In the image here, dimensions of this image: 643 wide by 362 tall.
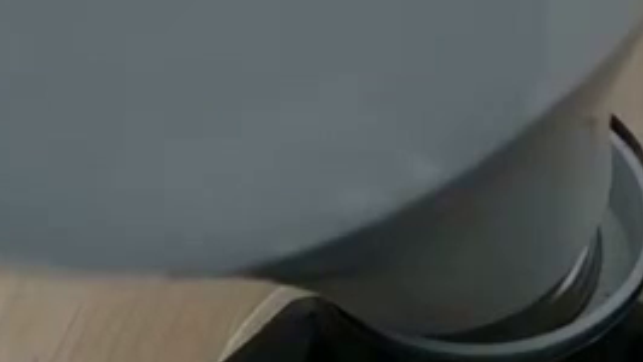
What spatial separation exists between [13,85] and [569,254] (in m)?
0.052

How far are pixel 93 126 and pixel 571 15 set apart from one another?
1.12 inches

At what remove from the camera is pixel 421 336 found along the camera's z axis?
0.081 metres

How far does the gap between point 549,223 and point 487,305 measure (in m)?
0.013

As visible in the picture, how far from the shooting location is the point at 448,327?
0.079 m

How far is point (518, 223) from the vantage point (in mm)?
62

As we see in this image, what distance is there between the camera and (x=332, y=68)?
0.046 meters

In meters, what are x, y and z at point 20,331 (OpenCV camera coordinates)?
(-0.067, 0.034, 0.181)

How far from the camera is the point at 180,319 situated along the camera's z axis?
0.580ft

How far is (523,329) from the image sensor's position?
7.9 cm

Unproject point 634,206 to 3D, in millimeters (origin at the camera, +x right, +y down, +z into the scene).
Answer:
(36, 3, 87)

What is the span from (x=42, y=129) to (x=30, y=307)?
0.151 meters

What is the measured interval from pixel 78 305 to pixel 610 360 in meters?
0.129

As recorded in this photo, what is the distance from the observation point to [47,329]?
18.0cm

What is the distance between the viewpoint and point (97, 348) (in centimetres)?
17.5

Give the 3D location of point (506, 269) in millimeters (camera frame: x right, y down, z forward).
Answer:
(17, 8, 69)

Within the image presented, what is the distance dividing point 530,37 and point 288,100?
0.015 meters

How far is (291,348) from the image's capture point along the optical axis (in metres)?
0.087
